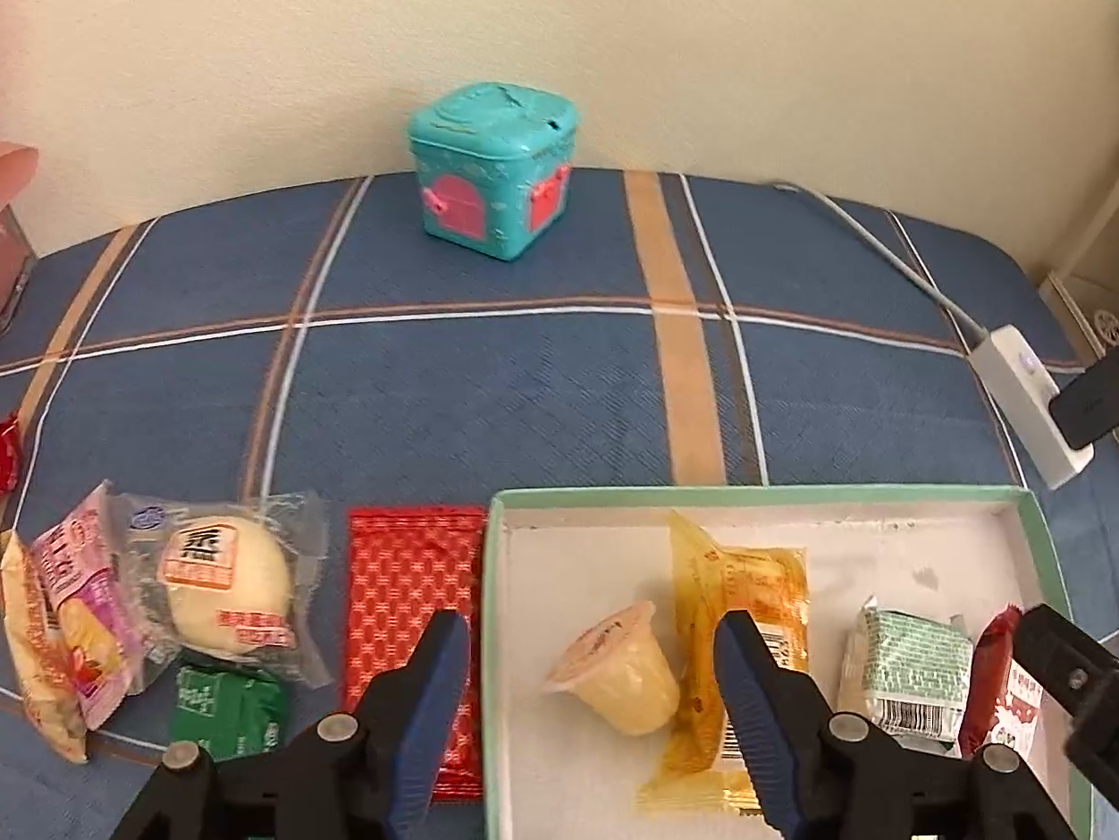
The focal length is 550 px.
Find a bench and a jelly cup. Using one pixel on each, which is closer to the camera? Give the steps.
Bench: at (501, 369), depth ≈ 26.1 cm
Jelly cup: at (622, 669), depth ≈ 17.0 cm
Depths: 17.0 < 26.1
Closer: jelly cup
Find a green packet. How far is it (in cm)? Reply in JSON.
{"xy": [229, 705], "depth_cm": 16.0}
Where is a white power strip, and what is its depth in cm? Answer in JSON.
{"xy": [1029, 405], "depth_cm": 27.8}
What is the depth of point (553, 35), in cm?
26.9
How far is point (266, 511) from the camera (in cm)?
19.1
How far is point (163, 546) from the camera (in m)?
0.160
